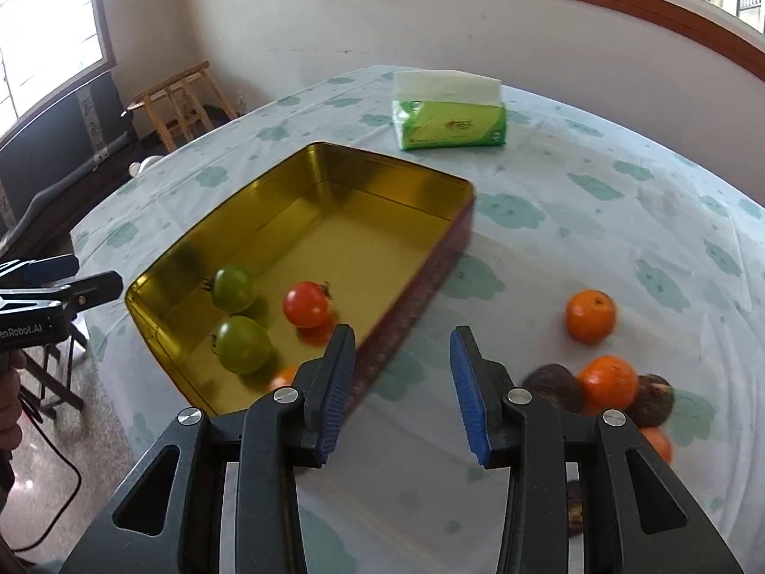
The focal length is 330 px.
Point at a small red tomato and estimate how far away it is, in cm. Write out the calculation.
Position in the image: (306, 302)
Edges: (306, 281), (306, 328)
Size in pixels = 328 - 281 = 47 px
Physical size: about 3.0 cm
Depth = focal length * physical size / size in pixels = 330 * 3.0 / 47 = 21.1 cm
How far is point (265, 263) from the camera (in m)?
0.260
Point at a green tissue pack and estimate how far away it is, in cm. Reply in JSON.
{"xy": [441, 109], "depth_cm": 35.1}
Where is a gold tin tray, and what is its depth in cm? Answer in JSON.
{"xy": [373, 226], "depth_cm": 28.5}
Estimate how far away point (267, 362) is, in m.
0.197
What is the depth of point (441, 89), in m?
0.348
